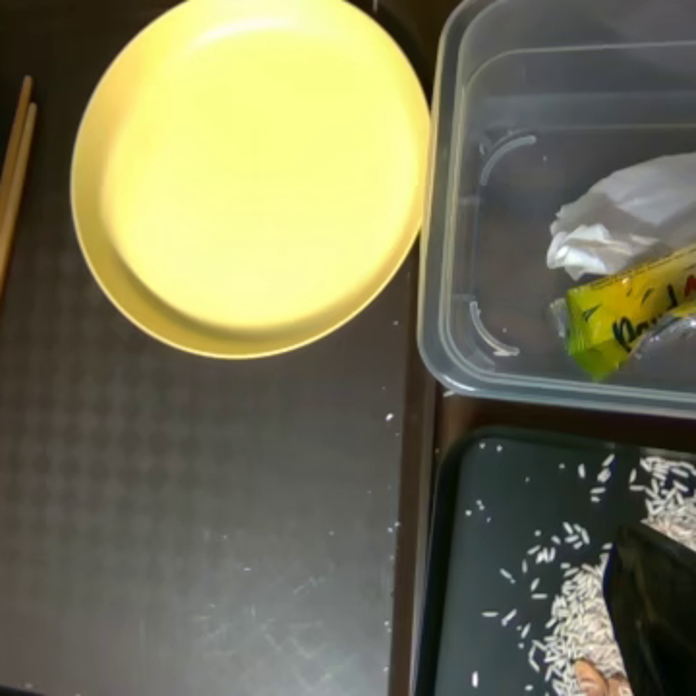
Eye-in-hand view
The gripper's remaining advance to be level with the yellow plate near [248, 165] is 0.262 m.
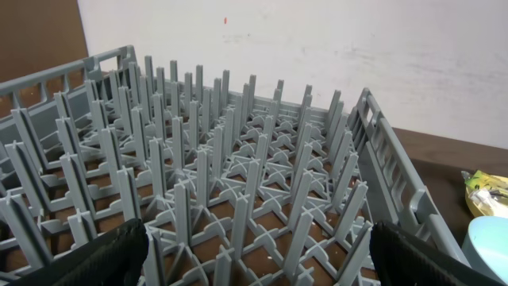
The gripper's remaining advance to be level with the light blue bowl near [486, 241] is 0.135 m.
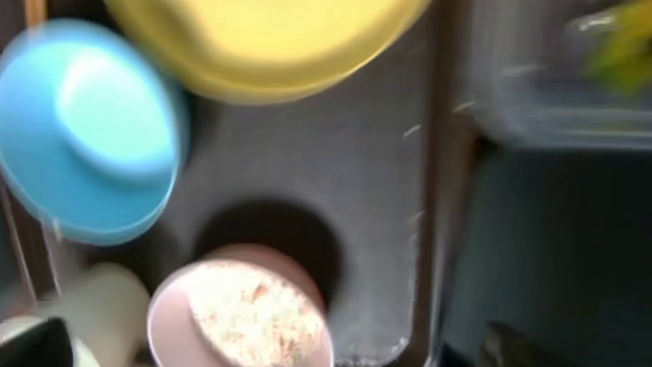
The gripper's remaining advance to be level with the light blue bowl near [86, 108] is 0.222 m.
